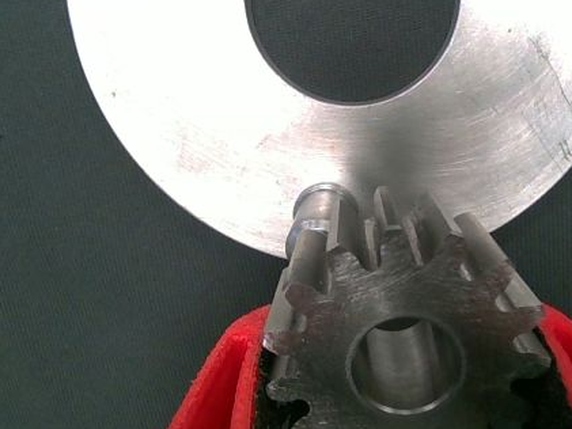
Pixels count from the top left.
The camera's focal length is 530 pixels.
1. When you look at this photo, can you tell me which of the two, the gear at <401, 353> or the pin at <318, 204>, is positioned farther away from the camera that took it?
I think the pin.
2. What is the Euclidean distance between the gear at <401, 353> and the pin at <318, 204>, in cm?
Around 5.1 cm.
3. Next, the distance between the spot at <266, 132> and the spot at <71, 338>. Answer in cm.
Approximately 8.9 cm.
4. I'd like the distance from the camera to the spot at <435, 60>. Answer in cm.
12.7 cm or so.
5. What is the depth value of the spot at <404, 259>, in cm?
About 7.0 cm from the camera.
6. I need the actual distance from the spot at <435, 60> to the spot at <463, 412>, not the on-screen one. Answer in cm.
Best guess: 8.6 cm.
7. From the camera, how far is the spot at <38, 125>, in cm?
That's 14.7 cm.
